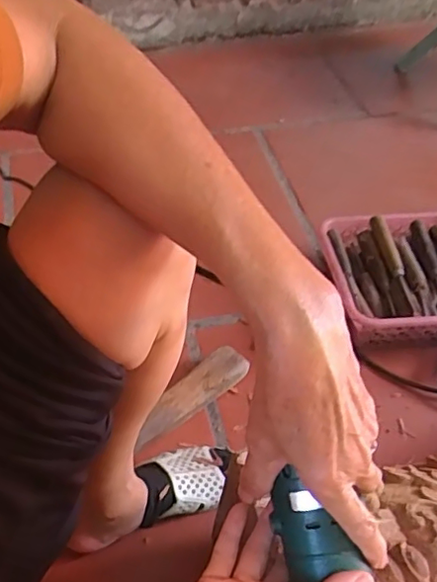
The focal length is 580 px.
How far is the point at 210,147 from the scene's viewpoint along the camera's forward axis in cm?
33.5

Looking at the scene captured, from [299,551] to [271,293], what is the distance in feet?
0.55

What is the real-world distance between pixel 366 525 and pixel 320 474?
4.7cm

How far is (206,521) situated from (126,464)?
0.18 meters

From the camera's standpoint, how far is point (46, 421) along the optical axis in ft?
1.19

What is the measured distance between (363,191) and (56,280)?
1081 millimetres

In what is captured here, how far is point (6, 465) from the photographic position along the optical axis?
0.37m

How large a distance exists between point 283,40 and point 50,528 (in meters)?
1.50

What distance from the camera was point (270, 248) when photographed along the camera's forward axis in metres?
0.32

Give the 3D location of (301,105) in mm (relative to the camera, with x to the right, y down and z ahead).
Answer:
(178, -396, 1435)

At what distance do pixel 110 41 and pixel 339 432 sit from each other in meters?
0.25

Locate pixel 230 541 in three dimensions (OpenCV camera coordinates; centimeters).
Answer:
(0.9, 17.1, 37.2)

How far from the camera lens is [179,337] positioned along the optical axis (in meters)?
0.43

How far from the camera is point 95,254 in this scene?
0.35 meters

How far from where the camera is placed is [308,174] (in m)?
1.31

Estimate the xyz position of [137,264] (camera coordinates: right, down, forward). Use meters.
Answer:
(-0.049, -0.013, 0.358)

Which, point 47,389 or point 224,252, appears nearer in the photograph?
point 224,252

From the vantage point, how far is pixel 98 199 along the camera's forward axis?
346 mm

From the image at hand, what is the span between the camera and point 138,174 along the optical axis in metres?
0.33
